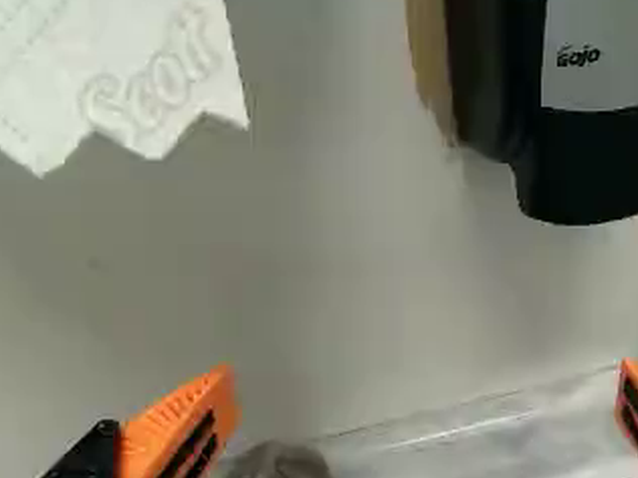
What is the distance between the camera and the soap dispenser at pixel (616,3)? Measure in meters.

Estimated at 0.187 m.

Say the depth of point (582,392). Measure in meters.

It's 0.398 m away.

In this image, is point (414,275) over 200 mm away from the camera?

yes

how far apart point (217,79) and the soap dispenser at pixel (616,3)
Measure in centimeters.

They're about 17.7 cm apart.

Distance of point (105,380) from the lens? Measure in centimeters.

40.1 cm, roughly.

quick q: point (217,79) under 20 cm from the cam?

yes

